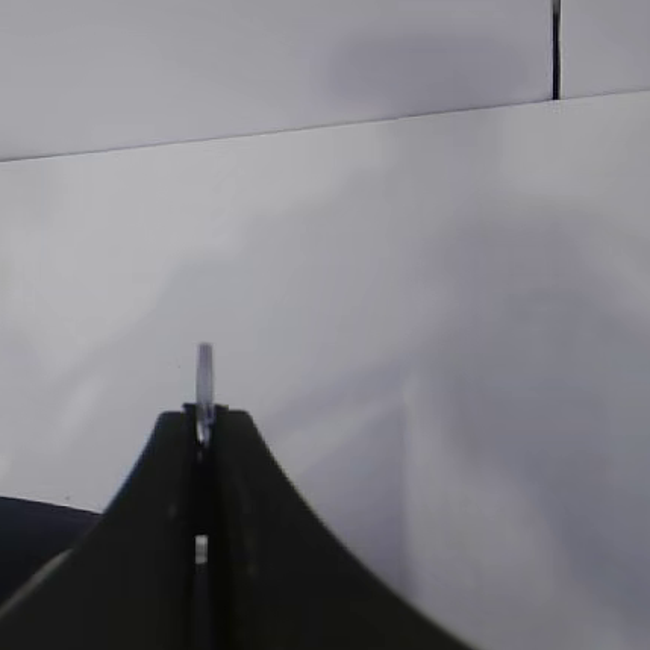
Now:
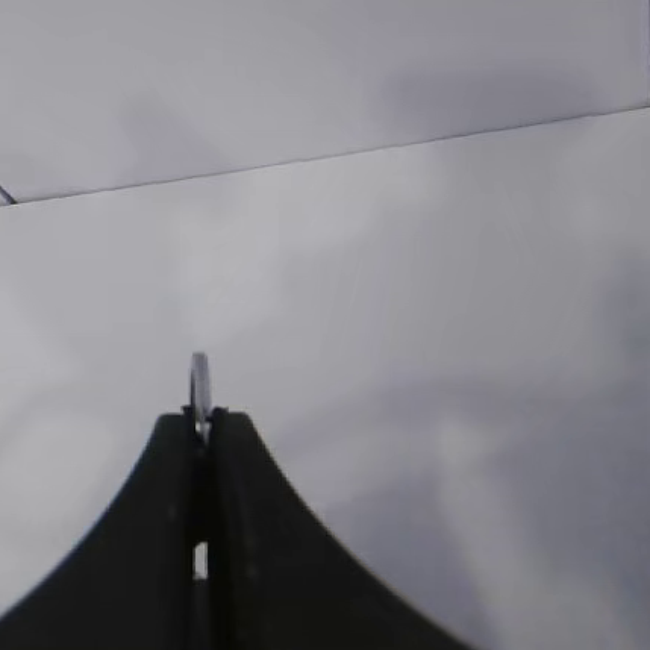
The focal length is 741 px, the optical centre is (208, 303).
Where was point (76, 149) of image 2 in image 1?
[24, 115]
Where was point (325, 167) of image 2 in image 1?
[262, 142]
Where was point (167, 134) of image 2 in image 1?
[114, 104]
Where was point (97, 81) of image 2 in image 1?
[47, 51]
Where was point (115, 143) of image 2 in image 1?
[63, 111]
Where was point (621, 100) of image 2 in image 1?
[530, 92]
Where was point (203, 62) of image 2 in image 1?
[150, 39]
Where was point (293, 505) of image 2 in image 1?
on the gripper
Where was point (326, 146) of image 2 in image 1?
[264, 122]
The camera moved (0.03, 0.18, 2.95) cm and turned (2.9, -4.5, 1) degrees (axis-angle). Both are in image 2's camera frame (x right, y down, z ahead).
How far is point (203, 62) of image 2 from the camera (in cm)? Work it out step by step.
In image 1: (150, 39)
Lens distortion: small
Without the rotation = (150, 39) rotated by (-2.9, 4.5, -1) degrees = (205, 82)
Parallax in y = 82 - 62 = 20 px
Pixels from centre = 82 - 303 = -221 px
Depth = (focal length * move down - pixels from centre * move ahead) / parallax = (741 * 0.18 - (-221) * 2.95) / 20 = (133.38 - (-651.95)) / 20 = 785.33 / 20 = 39.3 cm
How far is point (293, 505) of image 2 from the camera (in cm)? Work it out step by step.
In image 1: it moves with the camera, so can't triangulate
Estimated depth ~ 8.8 cm
